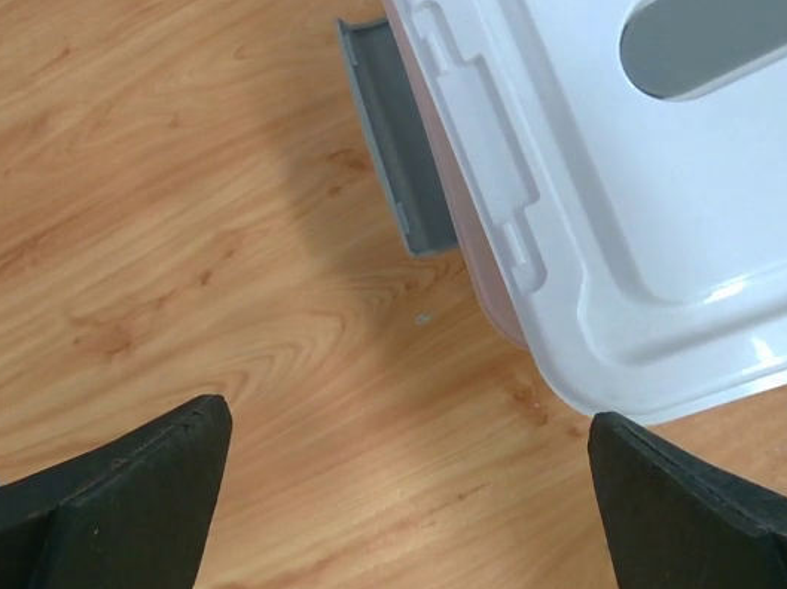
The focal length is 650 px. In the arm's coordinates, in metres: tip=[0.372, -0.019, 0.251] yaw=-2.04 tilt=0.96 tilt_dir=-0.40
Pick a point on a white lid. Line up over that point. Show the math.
White lid: pixel (766, 228)
Going straight down, the gripper lands at: (446, 402)
Offset right in the picture: about 0.116 m
Offset up in the picture: about 0.065 m
Picture right, in the arm's axes = (cos(yaw), sin(yaw)) = (cos(-2.04), sin(-2.04)) = (-0.452, -0.892)
Picture up, in the arm's axes = (-sin(yaw), cos(yaw)) = (0.892, -0.452)
Move = offset right * picture right + offset up * picture up = 0.116 * (-0.452, -0.892) + 0.065 * (0.892, -0.452) = (0.006, -0.133) m
New position = tip + move = (0.372, -0.019) + (0.006, -0.133) = (0.378, -0.152) m
Length of the move = sqrt(0.006^2 + (-0.133)^2) = 0.133 m
Lined up before the move (within 0.02 m)? 0.133 >= 0.02, so no
